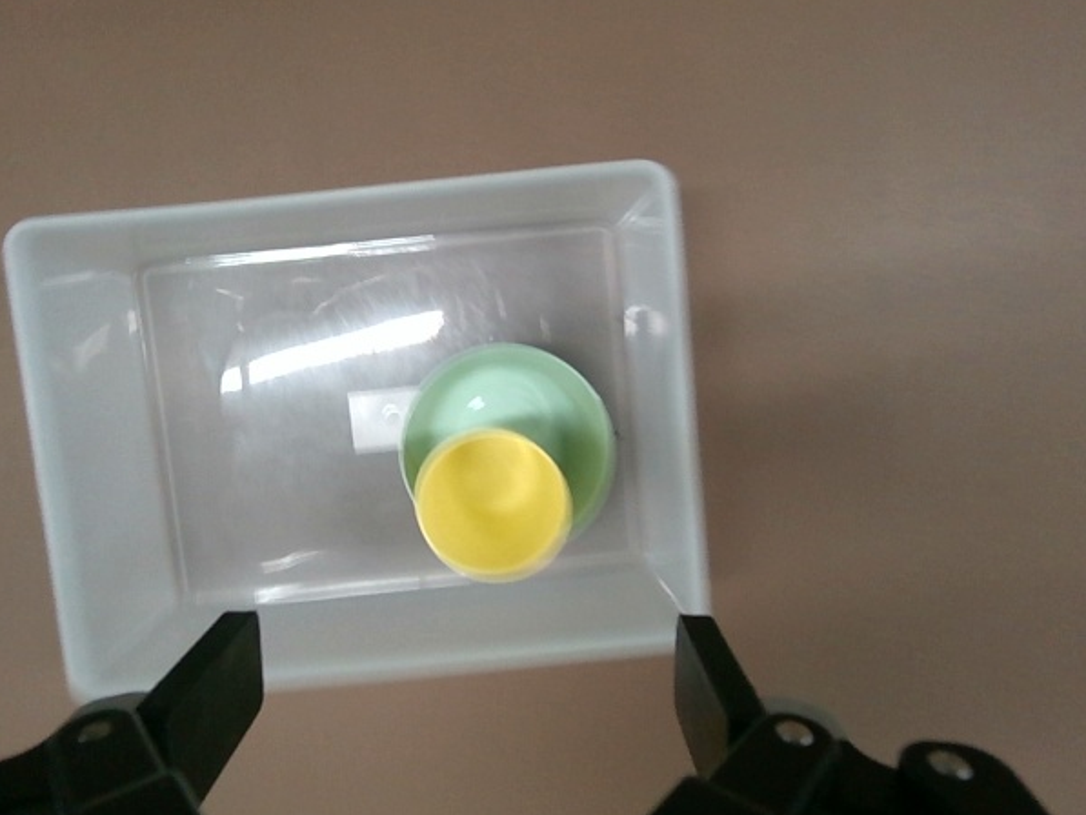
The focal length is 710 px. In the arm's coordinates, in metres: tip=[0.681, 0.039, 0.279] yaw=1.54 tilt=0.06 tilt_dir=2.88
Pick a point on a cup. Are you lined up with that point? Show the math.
Cup: at (493, 503)
Going straight down, the gripper lands at: (489, 500)
Gap right in the picture ~ 0.002 m
Gap up in the picture ~ -0.002 m
Picture right, in the arm's axes = (cos(yaw), sin(yaw)) = (cos(1.54), sin(1.54)) = (0.031, 1.000)
Picture up, in the arm's axes = (-sin(yaw), cos(yaw)) = (-1.000, 0.031)
Move = gap right * picture right + gap up * picture up = 0.002 * (0.031, 1.000) + (-0.002) * (-1.000, 0.031) = (0.002, 0.002) m
Target = tip + move = (0.681, 0.039) + (0.002, 0.002) = (0.683, 0.041) m
Length of the move = sqrt(0.002**2 + 0.002**2) = 0.003 m
Lined up (within 0.02 m)? 0.003 < 0.02, so yes
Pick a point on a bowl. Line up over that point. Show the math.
Bowl: at (535, 412)
Going straight down, the gripper lands at: (489, 500)
Gap right in the picture ~ 0.027 m
Gap up in the picture ~ 0.042 m
Picture right, in the arm's axes = (cos(yaw), sin(yaw)) = (cos(1.54), sin(1.54)) = (0.031, 1.000)
Picture up, in the arm's axes = (-sin(yaw), cos(yaw)) = (-1.000, 0.031)
Move = gap right * picture right + gap up * picture up = 0.027 * (0.031, 1.000) + 0.042 * (-1.000, 0.031) = (-0.041, 0.028) m
Target = tip + move = (0.681, 0.039) + (-0.041, 0.028) = (0.640, 0.067) m
Length of the move = sqrt((-0.041)**2 + 0.028**2) = 0.050 m
Already lined up (within 0.02 m)? 0.050 >= 0.02, so no
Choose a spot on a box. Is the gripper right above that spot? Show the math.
Box: at (91, 459)
Going straight down, the gripper lands at: (489, 500)
Gap right in the picture ~ -0.212 m
Gap up in the picture ~ 0.023 m
Picture right, in the arm's axes = (cos(yaw), sin(yaw)) = (cos(1.54), sin(1.54)) = (0.031, 1.000)
Picture up, in the arm's axes = (-sin(yaw), cos(yaw)) = (-1.000, 0.031)
Move = gap right * picture right + gap up * picture up = -0.212 * (0.031, 1.000) + 0.023 * (-1.000, 0.031) = (-0.030, -0.211) m
Target = tip + move = (0.681, 0.039) + (-0.030, -0.211) = (0.651, -0.172) m
Length of the move = sqrt((-0.030)**2 + (-0.211)**2) = 0.213 m
Lined up (within 0.02 m)? 0.213 >= 0.02, so no
